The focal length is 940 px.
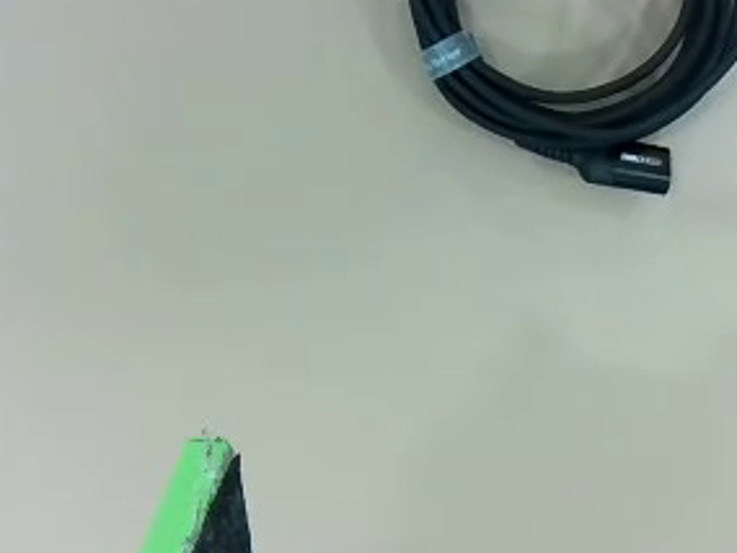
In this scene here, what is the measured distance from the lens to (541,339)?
33.7 cm

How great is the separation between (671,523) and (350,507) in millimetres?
128

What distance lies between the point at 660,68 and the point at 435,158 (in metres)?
0.090

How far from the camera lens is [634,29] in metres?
0.325

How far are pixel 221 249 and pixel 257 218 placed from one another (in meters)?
0.017

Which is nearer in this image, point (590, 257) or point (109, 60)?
point (109, 60)

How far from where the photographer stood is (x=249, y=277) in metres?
0.327

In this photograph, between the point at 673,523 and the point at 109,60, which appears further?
the point at 673,523

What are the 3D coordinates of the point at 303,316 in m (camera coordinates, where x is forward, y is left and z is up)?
(0.330, 0.023, -0.014)

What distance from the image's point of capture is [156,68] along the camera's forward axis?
0.315m

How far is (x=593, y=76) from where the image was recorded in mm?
327

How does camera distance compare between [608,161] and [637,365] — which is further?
[637,365]

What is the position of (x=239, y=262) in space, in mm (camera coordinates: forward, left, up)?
(326, 45, 5)

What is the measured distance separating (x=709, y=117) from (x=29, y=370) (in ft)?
0.878

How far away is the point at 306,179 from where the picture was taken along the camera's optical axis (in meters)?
0.324

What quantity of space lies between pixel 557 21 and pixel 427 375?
5.35 inches

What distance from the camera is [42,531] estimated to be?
0.332 metres

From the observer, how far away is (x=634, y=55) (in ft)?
1.072

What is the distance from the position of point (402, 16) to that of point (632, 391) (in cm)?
16.3

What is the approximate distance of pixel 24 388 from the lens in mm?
325

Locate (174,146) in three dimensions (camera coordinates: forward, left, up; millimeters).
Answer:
(319, 68, 45)
